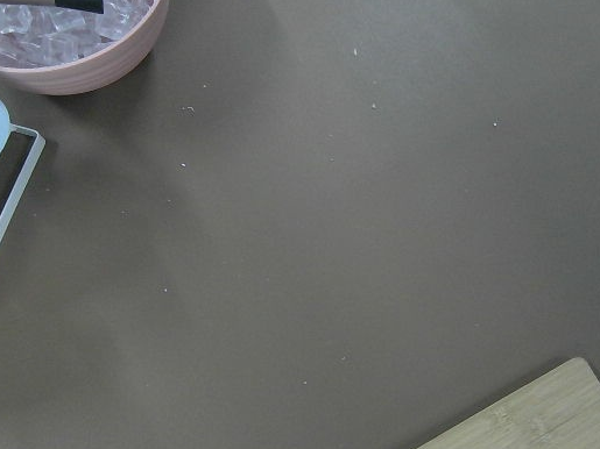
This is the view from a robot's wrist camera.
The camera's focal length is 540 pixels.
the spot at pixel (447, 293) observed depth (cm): 45
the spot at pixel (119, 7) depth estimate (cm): 45
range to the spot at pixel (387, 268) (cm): 45
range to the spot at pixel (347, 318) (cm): 44
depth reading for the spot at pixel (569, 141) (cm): 50
